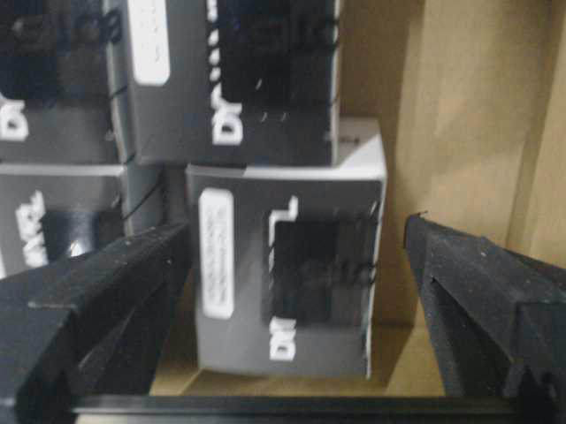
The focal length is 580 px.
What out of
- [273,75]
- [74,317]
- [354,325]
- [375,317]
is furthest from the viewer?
[375,317]

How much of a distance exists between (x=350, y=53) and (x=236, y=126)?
58 mm

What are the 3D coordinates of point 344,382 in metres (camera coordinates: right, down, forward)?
(0.021, 0.052, 0.185)

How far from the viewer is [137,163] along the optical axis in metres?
0.140

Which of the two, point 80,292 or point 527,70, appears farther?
point 527,70

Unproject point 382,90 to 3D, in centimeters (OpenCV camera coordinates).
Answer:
(3.1, -4.0, 17.5)

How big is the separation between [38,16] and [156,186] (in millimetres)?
49

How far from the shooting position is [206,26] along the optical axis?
12.3 cm

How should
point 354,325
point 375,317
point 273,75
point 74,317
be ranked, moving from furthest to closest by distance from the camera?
point 375,317 > point 354,325 > point 273,75 > point 74,317

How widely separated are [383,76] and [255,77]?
6.1cm

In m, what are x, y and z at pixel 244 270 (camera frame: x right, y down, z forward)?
(-0.009, 0.013, 0.146)

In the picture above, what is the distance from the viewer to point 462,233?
131 millimetres

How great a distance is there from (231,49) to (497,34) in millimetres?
85

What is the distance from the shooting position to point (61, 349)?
0.087 meters

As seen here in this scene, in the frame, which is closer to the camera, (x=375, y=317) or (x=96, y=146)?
(x=96, y=146)

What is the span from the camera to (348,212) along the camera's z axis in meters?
0.137

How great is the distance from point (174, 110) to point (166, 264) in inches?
1.44

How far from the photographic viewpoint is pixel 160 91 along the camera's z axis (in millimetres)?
130

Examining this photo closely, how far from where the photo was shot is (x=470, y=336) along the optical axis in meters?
0.124

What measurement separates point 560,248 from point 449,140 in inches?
1.90

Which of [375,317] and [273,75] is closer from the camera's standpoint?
[273,75]

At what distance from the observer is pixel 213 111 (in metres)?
0.130

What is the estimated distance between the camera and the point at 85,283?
102 mm
